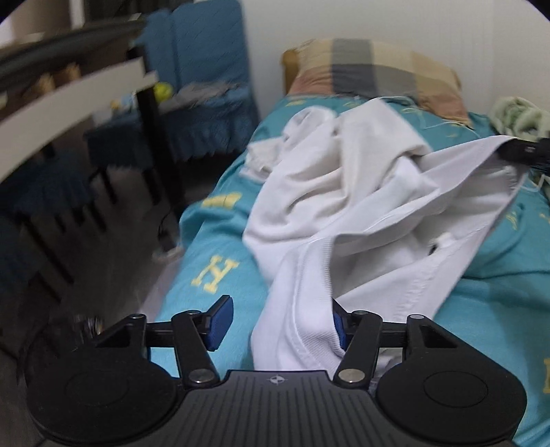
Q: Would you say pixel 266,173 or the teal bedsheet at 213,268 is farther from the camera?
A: I think pixel 266,173.
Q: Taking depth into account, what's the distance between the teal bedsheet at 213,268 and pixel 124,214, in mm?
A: Roughly 1046 mm in a straight line.
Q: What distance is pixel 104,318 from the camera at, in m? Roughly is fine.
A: The camera is 0.68 m from pixel 104,318.
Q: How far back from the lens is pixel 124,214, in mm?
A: The depth is 1077 mm.
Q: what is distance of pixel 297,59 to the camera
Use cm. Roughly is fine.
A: The camera is 89 cm from pixel 297,59.
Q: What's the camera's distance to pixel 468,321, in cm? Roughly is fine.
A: Pixel 468,321 sits about 19 cm away.
